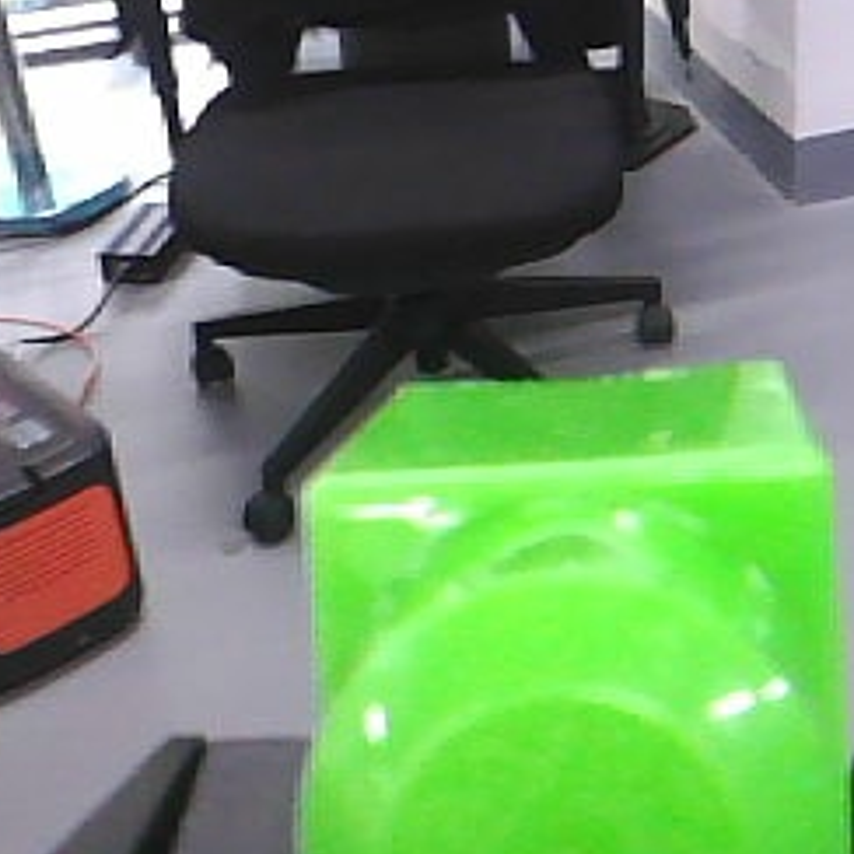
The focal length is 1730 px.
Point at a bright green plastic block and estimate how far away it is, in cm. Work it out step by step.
Pixel: (572, 838)
Edges: (301, 830), (844, 816)
Size in pixels = sqrt((844 - 301)^2 + (830 - 816)^2) = 543 px
True size ≈ 2.8 cm
Depth = focal length * true size / size in pixels = 1730 * 2.8 / 543 = 8.9 cm
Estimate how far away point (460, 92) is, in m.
2.090
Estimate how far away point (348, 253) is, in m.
1.806
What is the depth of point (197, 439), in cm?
221.5
